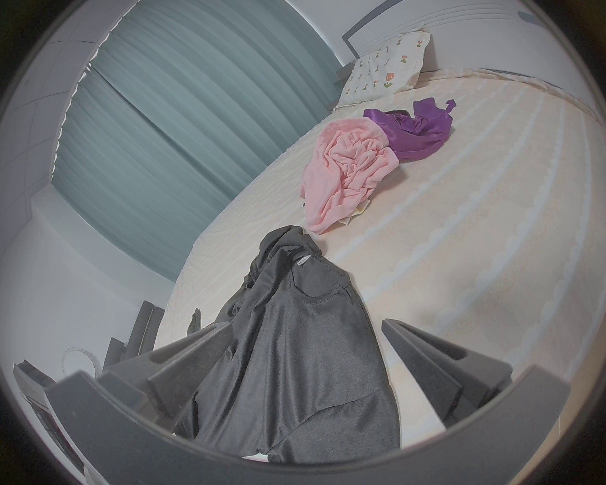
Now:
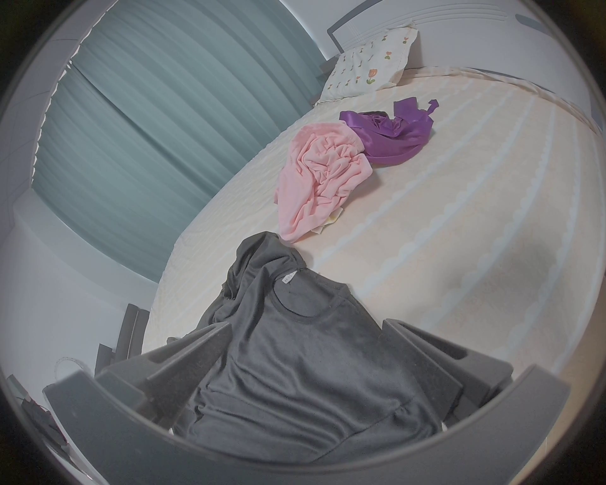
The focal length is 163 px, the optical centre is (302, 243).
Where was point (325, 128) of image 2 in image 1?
[351, 124]
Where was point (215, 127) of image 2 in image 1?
[236, 132]
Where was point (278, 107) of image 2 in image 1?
[297, 113]
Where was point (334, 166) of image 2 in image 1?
[361, 158]
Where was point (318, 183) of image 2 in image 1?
[345, 175]
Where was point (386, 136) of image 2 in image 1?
[409, 132]
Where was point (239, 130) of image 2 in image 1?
[259, 135]
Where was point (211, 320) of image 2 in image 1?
[231, 312]
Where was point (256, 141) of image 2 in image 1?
[275, 146]
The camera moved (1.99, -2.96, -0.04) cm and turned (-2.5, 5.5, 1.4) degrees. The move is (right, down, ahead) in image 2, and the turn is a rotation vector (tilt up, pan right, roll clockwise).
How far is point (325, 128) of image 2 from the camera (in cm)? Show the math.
In image 1: (351, 124)
Lens distortion: too large to triangulate
Depth by eye ≈ 25.5 cm
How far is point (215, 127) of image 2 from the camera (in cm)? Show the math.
In image 1: (236, 132)
Lens distortion: too large to triangulate
Depth by eye ≈ 109.1 cm
